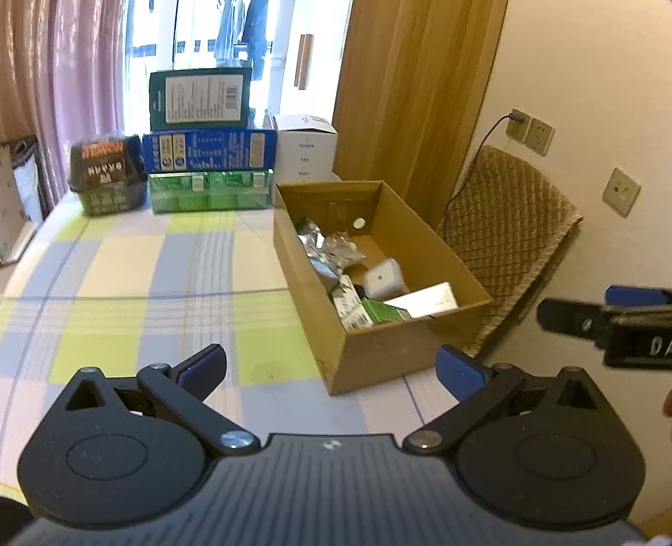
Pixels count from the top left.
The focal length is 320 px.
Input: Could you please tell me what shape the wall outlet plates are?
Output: The wall outlet plates are square.
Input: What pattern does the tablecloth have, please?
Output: A checked plaid pattern
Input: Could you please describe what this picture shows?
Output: A robot gripper faces a table with a checked cloth, where an open cardboard box of assorted items sits near some stacked packages, with a chair and a wall to the right.
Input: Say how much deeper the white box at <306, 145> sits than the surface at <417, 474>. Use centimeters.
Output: The depth gap between the surface at <417, 474> and the farther white box at <306, 145> is 59.3 cm.
